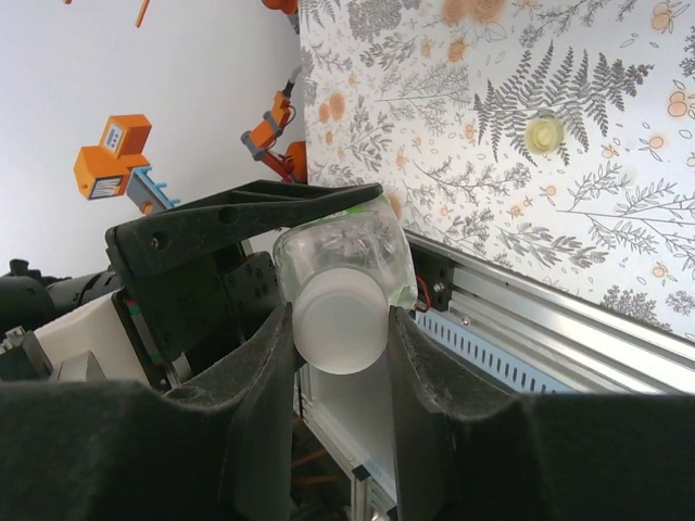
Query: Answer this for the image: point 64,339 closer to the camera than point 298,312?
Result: Nope
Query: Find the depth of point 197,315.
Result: About 19.7 centimeters
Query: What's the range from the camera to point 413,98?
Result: About 49.7 centimeters
